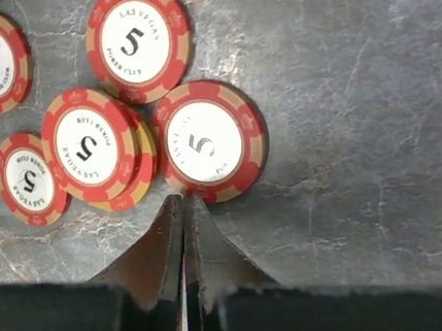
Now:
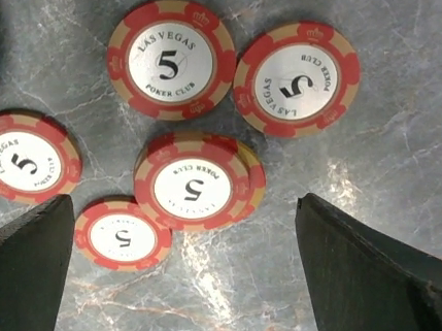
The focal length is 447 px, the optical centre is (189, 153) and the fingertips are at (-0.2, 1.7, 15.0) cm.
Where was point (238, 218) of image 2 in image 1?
[115, 205]
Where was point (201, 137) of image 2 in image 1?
[112, 96]
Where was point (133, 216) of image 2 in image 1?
[44, 161]
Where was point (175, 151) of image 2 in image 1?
[85, 97]
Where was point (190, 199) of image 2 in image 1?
[81, 156]
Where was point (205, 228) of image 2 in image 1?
[85, 200]
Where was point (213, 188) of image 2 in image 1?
[102, 154]
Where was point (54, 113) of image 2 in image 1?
[28, 32]
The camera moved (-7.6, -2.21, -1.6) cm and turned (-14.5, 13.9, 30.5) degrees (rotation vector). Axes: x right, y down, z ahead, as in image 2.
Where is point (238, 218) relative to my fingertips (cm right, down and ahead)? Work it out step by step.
Match in image 1: (115, 205)
Lens distortion: small
With the camera's turn undone = (115, 205) rotated by (14.5, -13.9, -30.5) degrees = (12, 158)
Parallax in x = 12 - 238 = -226 px
Pixels from centre = 12 - 189 = -177 px
Depth = (focal length * move right - pixels from centre * move ahead) / parallax = (447 * (-7.6) - (-177) * (-1.6)) / (-226) = (-3397.2 - 283.2) / (-226) = -3680.4 / (-226) = 16.3 cm
Right of the camera = (x - centre x) * depth / focal length = (238 - 189) * 16.3 / 447 = 1.8 cm
Down from the camera = (y - centre y) * depth / focal length = (218 - 153) * 16.3 / 447 = 2.4 cm
From the fingertips = (right, down, depth) - fingertips = (1.8, 2.4, 16.3) - (-0.2, 1.7, 15.0) = (2.0, 0.7, 1.3) cm
Between the fingers? maybe
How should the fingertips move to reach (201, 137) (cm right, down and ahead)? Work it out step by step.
Match in image 1: (112, 96)
Lens distortion: small
With the camera's turn undone = (112, 96) rotated by (14.5, -13.9, -30.5) degrees = (-64, 56)
Parallax in x = -64 - 201 = -265 px
Pixels from centre = -64 - 189 = -253 px
Depth = (focal length * move right - pixels from centre * move ahead) / parallax = (447 * (-7.6) - (-253) * (-1.6)) / (-265) = (-3397.2 - 404.8) / (-265) = -3802 / (-265) = 14.3 cm
Right of the camera = (x - centre x) * depth / focal length = (201 - 189) * 14.3 / 447 = 0.4 cm
Down from the camera = (y - centre y) * depth / focal length = (137 - 153) * 14.3 / 447 = -0.5 cm
From the fingertips = (right, down, depth) - fingertips = (0.4, -0.5, 14.3) - (-0.2, 1.7, 15.0) = (0.6, -2.2, -0.7) cm
Between the fingers? no
